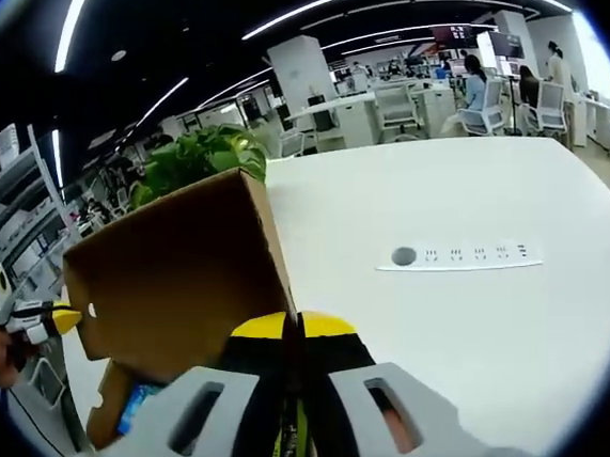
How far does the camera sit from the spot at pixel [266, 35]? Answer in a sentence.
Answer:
In this image, the depth of the spot at pixel [266, 35] is roughly 11.4 ft.
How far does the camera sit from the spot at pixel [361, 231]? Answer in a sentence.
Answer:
In this image, the depth of the spot at pixel [361, 231] is roughly 1.4 ft.
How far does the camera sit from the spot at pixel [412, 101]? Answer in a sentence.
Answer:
In this image, the depth of the spot at pixel [412, 101] is roughly 7.3 ft.
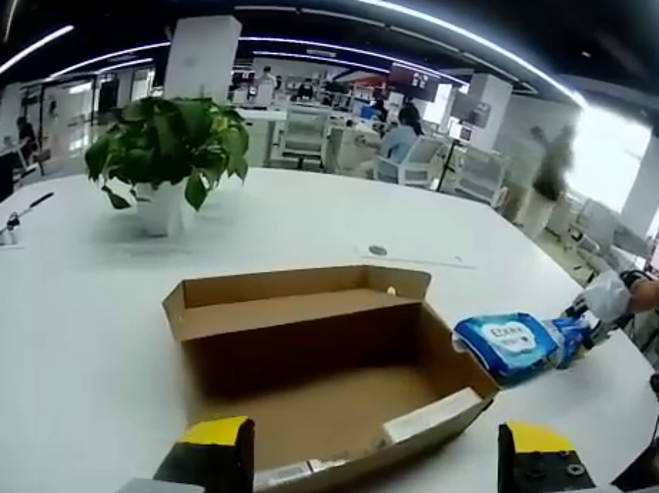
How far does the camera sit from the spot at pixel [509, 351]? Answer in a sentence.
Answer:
In this image, the depth of the spot at pixel [509, 351] is roughly 1.2 ft.
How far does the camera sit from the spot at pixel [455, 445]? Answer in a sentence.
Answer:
In this image, the depth of the spot at pixel [455, 445] is roughly 0.9 ft.
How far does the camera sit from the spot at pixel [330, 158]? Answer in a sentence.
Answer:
In this image, the depth of the spot at pixel [330, 158] is roughly 10.5 ft.
